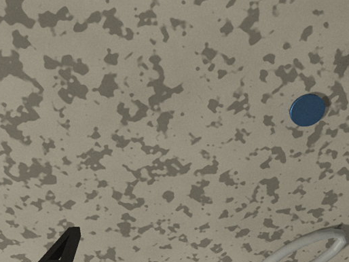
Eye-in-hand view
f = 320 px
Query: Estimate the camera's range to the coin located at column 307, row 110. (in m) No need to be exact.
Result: 0.18 m.
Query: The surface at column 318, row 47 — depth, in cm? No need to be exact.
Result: 16 cm.
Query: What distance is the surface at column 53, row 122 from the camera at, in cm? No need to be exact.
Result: 18 cm.
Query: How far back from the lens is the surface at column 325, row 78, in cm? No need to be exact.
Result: 17 cm.
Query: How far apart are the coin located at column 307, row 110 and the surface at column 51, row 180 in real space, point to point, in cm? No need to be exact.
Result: 15 cm.
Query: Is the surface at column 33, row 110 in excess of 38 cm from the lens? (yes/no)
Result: No.
